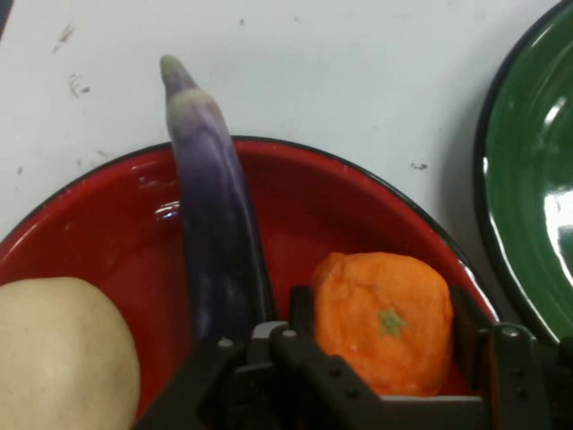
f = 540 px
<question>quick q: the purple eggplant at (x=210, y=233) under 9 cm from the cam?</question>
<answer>No</answer>
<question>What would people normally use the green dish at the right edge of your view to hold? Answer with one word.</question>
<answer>Food</answer>
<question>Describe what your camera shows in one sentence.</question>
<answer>A black gripper is positioned around an orange, pumpkin-like item in a red dish that also holds a purple eggplant and a pale round item, with part of a green dish nearby on a white surface.</answer>
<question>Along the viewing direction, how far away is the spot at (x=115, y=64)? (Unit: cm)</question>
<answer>31.0</answer>
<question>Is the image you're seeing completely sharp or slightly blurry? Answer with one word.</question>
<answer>Blurry</answer>
